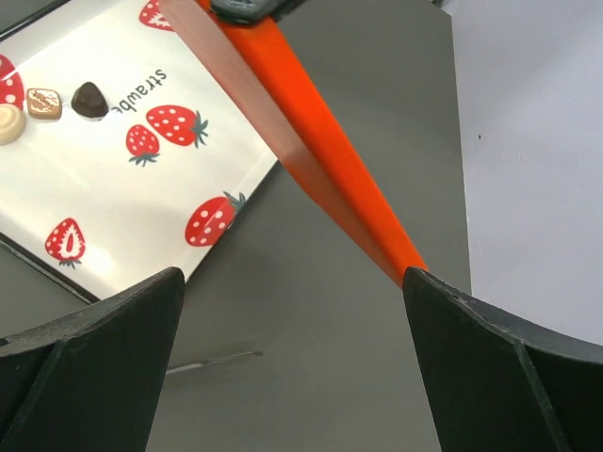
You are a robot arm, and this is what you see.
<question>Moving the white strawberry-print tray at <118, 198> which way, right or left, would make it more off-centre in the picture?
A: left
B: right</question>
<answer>A</answer>
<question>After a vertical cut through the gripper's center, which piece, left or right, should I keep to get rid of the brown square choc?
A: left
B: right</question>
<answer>B</answer>
